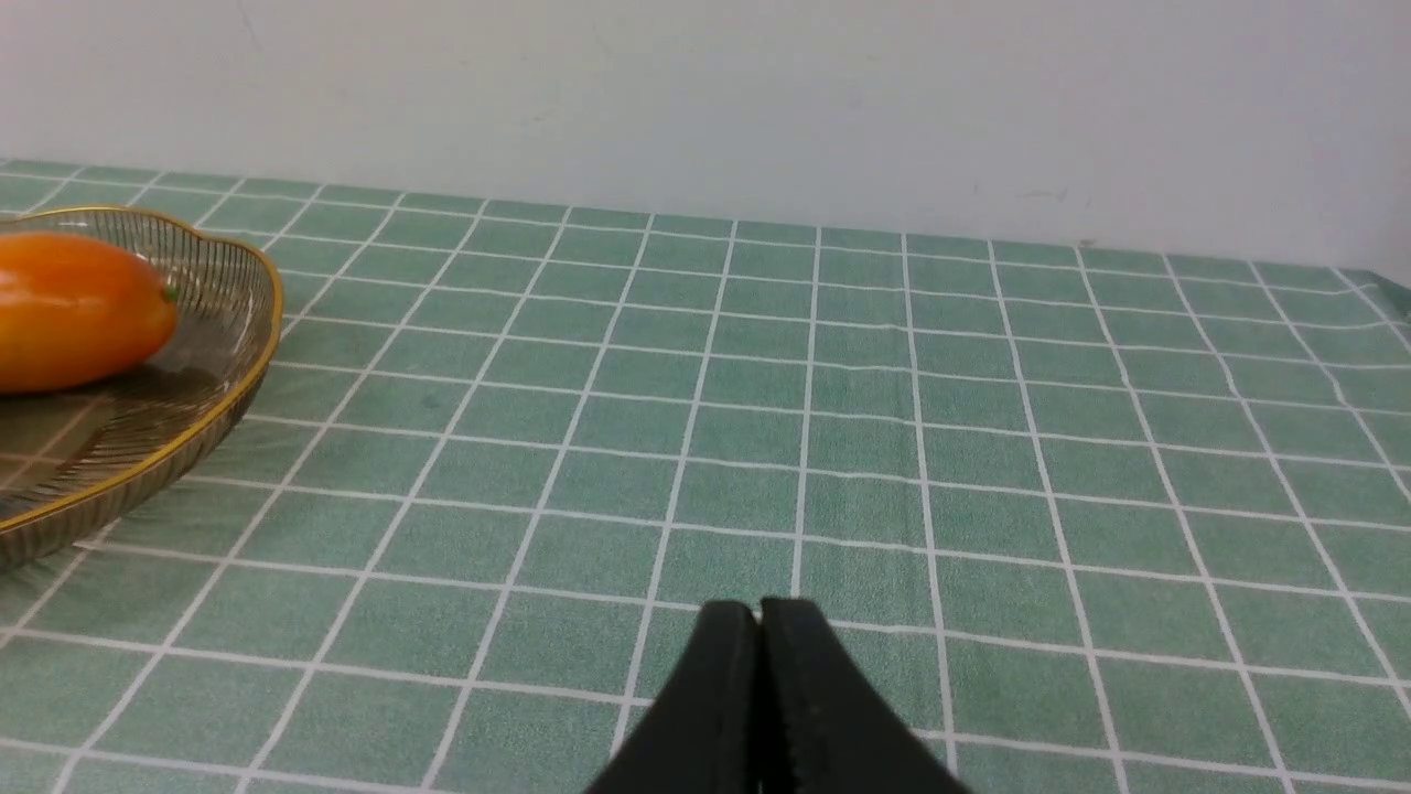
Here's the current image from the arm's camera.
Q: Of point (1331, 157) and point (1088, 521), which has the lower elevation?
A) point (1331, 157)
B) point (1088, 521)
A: B)
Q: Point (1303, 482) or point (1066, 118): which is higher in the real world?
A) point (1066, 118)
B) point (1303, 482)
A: A)
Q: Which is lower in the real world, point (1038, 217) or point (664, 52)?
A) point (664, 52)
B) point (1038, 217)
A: B)
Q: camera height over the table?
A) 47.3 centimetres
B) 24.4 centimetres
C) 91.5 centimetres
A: B)
